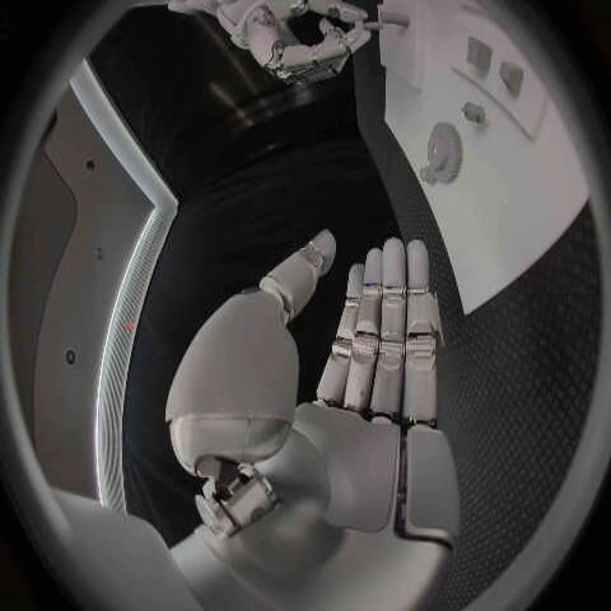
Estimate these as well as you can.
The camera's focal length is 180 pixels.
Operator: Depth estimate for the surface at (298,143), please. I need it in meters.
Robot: I'd say 1.113 meters.
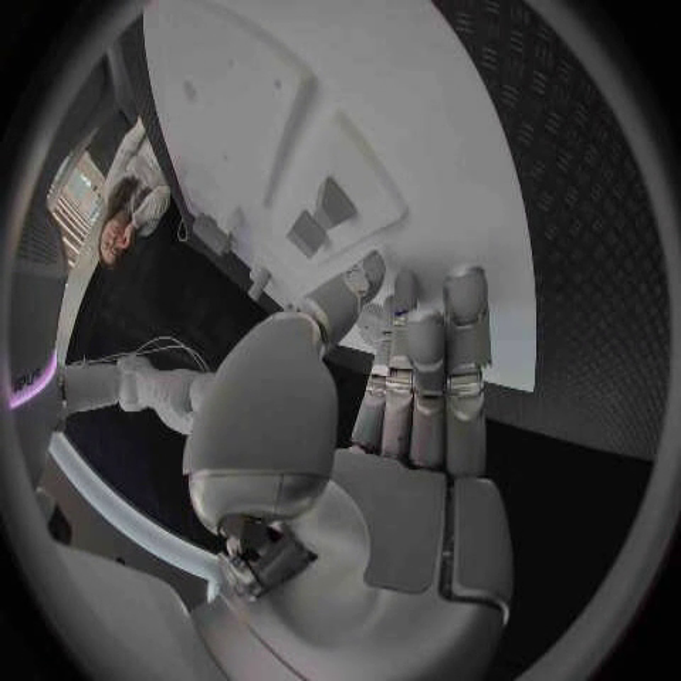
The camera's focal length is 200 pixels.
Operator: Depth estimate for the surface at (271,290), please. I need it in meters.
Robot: I'd say 0.292 meters.
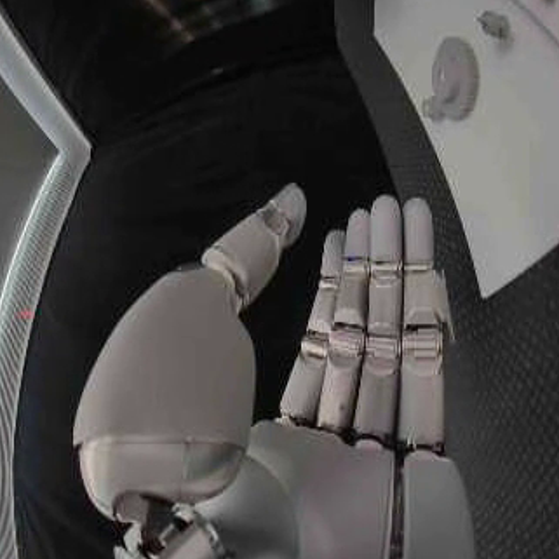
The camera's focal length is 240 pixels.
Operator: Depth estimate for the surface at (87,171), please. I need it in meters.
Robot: I'd say 1.369 meters.
